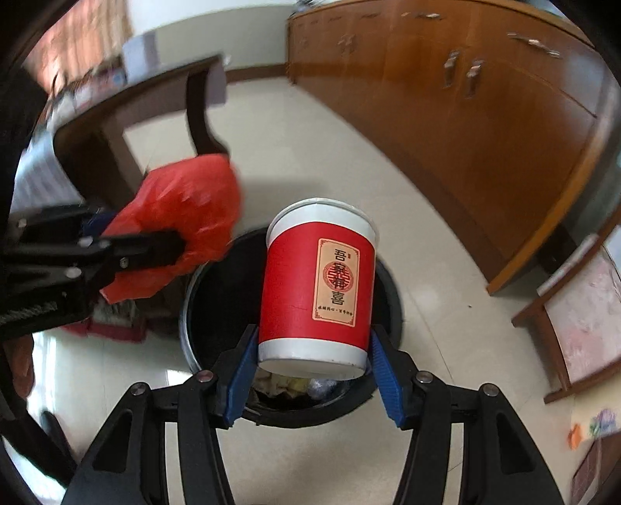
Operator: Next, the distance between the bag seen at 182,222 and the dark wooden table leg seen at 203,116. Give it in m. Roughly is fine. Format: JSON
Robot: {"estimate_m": 0.56}
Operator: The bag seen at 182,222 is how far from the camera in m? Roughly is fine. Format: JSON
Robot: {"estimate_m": 0.10}
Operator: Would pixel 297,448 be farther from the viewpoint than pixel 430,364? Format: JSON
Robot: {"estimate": false}
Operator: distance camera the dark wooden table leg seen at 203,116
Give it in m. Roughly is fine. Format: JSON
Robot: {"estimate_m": 0.47}
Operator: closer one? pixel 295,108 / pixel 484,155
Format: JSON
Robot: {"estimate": "pixel 484,155"}
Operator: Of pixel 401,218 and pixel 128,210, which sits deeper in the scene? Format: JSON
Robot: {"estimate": "pixel 401,218"}
